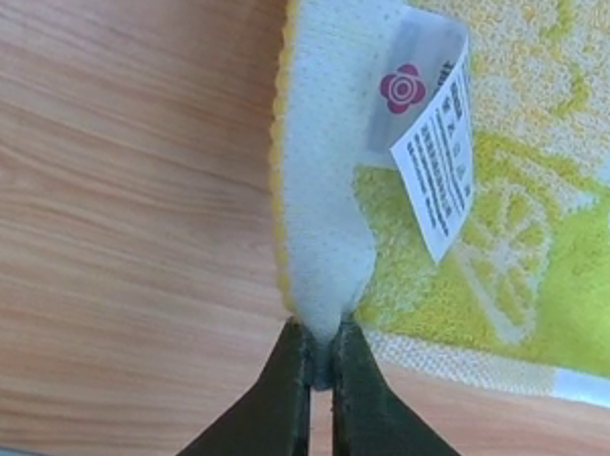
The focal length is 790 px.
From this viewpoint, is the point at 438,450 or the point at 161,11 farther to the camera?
the point at 161,11

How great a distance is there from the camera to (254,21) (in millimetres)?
144

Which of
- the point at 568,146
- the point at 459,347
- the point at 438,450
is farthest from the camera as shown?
the point at 459,347

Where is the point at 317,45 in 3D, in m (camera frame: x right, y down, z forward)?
(0.002, -0.032, 0.139)

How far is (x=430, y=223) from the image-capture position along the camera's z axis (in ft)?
0.531

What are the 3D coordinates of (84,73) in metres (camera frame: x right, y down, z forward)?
(-0.041, -0.028, 0.147)

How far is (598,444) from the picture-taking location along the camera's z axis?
0.220 m

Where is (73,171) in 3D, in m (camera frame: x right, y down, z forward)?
(-0.046, -0.011, 0.159)

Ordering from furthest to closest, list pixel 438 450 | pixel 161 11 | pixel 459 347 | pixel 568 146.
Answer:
1. pixel 459 347
2. pixel 568 146
3. pixel 161 11
4. pixel 438 450

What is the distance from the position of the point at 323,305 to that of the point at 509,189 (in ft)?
0.156

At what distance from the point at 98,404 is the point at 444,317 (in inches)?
3.45

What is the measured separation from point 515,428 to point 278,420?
0.445 feet

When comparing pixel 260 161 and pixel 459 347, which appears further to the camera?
pixel 459 347

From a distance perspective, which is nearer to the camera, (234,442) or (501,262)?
(234,442)

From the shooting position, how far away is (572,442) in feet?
0.718

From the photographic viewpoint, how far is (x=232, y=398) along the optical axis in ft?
0.651

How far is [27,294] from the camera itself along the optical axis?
6.90 inches

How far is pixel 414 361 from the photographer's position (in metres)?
0.187

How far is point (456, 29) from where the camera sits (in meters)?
0.146

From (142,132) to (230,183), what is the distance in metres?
0.020

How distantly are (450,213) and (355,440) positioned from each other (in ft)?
0.272

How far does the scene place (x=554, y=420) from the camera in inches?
8.37
